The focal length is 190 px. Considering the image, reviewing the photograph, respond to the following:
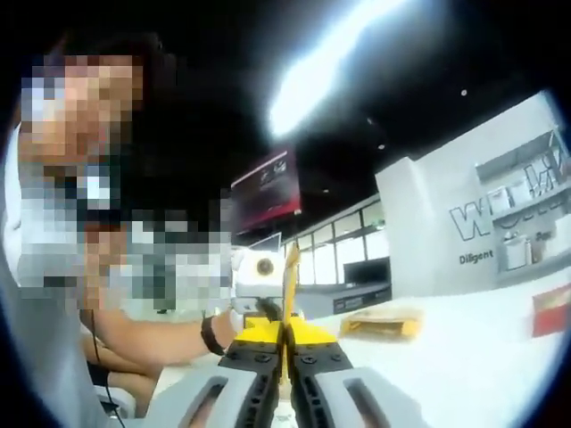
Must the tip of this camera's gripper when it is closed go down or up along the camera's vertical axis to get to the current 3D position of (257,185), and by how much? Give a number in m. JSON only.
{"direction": "up", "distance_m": 0.274}

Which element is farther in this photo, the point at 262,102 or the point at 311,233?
the point at 311,233

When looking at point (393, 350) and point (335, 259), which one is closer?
point (393, 350)

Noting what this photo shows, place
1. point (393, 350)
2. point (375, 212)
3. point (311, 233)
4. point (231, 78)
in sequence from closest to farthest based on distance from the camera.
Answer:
point (393, 350)
point (231, 78)
point (375, 212)
point (311, 233)

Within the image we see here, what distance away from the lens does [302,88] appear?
1.33 meters

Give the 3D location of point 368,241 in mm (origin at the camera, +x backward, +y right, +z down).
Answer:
(-3757, 1737, 199)

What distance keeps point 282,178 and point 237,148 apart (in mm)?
1877

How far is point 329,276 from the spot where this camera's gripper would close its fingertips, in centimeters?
465.5

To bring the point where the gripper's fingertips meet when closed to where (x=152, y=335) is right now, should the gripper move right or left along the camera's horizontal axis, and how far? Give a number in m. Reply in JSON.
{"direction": "left", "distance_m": 0.276}

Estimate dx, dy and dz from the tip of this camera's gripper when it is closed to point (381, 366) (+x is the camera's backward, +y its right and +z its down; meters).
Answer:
(-0.133, 0.173, 0.206)

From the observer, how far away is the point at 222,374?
5.0 centimetres

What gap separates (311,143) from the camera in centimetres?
236.3

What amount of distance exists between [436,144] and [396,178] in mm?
1004

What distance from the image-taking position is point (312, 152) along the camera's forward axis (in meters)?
2.52

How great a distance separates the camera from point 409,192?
7.777 ft

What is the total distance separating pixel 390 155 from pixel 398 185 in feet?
1.72

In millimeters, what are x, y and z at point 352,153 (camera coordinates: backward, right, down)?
(-2586, 1016, -1207)

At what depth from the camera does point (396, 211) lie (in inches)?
100.88

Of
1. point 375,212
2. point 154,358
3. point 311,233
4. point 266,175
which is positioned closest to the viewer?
point 154,358

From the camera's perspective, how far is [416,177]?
2284mm

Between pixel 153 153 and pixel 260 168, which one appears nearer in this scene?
pixel 260 168

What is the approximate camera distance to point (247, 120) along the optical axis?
1909 millimetres

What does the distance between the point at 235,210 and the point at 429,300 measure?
3.633 feet

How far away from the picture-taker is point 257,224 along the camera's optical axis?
2.736 feet

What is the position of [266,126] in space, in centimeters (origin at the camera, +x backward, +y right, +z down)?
(-201.9, -25.2, -129.4)

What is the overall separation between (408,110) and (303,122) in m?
1.49

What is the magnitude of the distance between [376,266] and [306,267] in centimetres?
236.3
